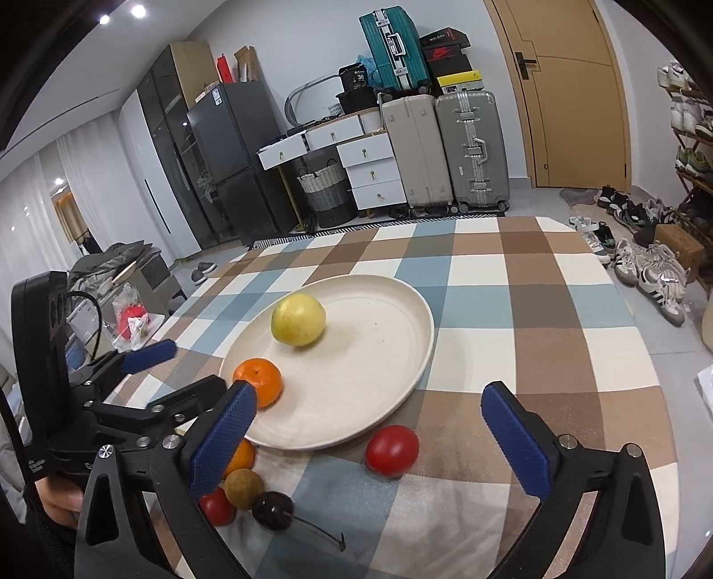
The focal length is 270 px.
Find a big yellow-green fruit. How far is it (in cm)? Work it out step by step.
Pixel: (298, 320)
Edge pixels: (271, 319), (325, 319)
Span in pixels = 325 - 271 = 54 px
True span ≈ 5.1 cm
Depth = focal length · true span / span in pixels = 270 · 5.1 / 54 = 25.5 cm
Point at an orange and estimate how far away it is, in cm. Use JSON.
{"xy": [258, 373], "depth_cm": 19.9}
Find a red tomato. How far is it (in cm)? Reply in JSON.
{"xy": [392, 451], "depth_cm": 13.4}
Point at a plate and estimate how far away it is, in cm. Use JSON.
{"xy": [370, 356], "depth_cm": 22.6}
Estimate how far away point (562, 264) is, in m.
0.250
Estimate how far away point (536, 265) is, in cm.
26.3
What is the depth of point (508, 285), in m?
0.251
